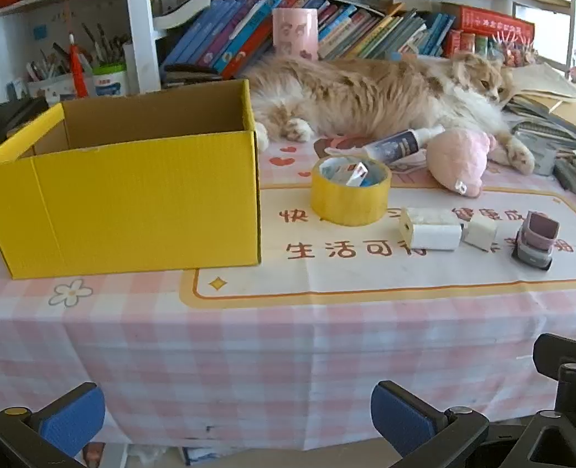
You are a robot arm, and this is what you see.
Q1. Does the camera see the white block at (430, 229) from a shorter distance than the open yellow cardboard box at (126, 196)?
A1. no

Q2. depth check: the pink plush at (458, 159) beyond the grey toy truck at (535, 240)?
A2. yes

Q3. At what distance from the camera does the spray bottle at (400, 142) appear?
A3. about 0.505 m

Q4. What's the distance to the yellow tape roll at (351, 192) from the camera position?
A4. about 0.389 m

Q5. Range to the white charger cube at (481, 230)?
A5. about 0.373 m

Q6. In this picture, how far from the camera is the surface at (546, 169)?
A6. about 0.562 m

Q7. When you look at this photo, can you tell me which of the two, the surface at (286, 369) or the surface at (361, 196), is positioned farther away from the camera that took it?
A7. the surface at (361, 196)

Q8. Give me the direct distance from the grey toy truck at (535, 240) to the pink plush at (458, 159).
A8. about 0.141 m

